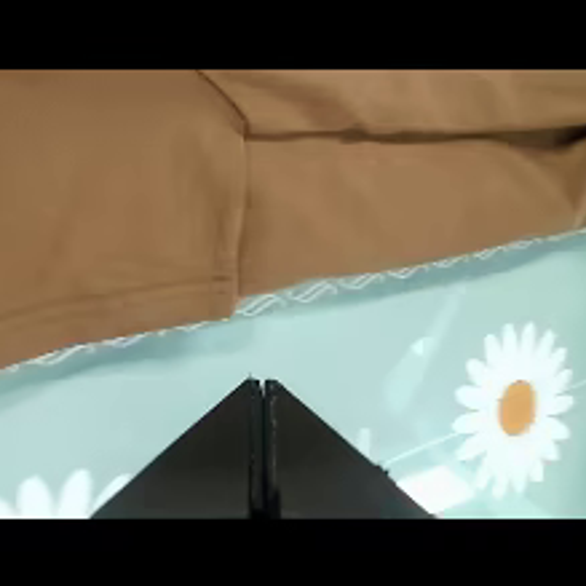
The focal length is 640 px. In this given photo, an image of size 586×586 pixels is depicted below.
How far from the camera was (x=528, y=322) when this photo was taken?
1.497ft

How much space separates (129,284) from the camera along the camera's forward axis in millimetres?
308

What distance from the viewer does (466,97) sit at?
1.353 ft

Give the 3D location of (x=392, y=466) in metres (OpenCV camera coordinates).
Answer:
(0.061, 0.108, 0.400)

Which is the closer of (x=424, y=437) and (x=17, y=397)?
(x=17, y=397)

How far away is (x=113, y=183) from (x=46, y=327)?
74mm

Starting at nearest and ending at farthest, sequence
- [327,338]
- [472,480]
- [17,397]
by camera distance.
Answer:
[17,397] < [327,338] < [472,480]

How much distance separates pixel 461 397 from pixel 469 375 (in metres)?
0.015

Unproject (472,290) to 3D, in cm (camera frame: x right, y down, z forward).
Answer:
(11.8, -0.2, 42.7)

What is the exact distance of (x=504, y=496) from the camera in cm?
45.3

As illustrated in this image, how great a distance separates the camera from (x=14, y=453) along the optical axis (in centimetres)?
28.4

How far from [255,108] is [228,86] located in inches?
0.71

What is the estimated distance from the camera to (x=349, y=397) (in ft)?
1.246

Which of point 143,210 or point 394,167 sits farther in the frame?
point 394,167

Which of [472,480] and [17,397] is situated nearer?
[17,397]

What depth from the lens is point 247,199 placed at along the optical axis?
33.9 centimetres

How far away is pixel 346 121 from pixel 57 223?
0.562ft

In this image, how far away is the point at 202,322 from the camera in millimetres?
329

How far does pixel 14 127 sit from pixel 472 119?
27.6cm

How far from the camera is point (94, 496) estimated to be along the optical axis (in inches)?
11.98

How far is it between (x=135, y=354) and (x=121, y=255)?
4.9cm

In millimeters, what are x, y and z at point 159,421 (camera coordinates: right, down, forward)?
(-67, 64, 319)

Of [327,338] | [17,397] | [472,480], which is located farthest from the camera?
[472,480]
